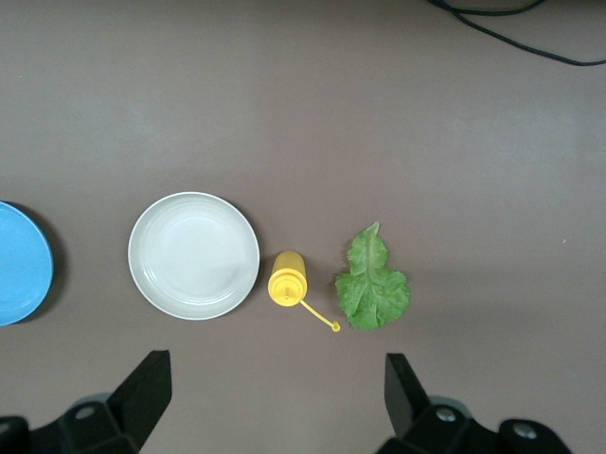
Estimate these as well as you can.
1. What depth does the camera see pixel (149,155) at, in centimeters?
~55.8 cm
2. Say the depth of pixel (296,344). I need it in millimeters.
~601 mm
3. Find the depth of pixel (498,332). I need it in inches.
~23.9 in
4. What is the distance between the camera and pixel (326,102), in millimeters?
~556 mm
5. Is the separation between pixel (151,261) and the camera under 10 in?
no
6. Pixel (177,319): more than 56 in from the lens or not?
no
